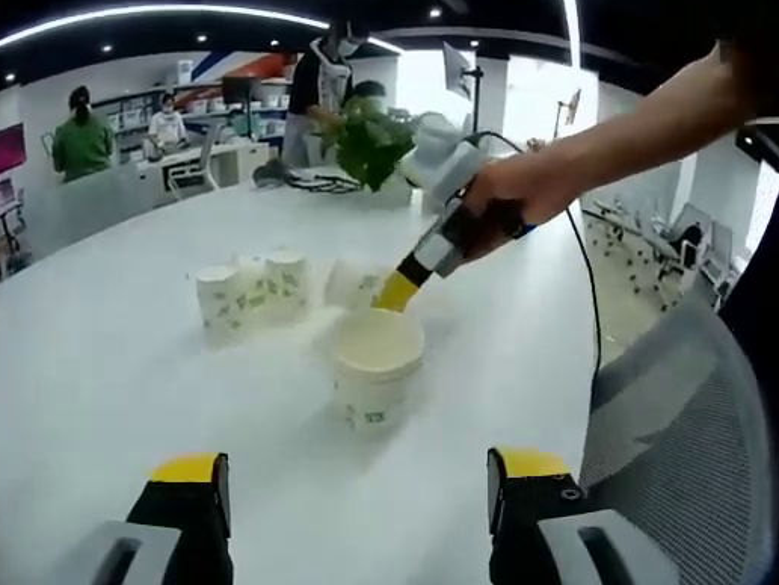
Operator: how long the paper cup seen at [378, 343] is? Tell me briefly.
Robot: 10.2 cm end to end.
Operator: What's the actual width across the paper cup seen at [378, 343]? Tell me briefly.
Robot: Roughly 6.0 cm.
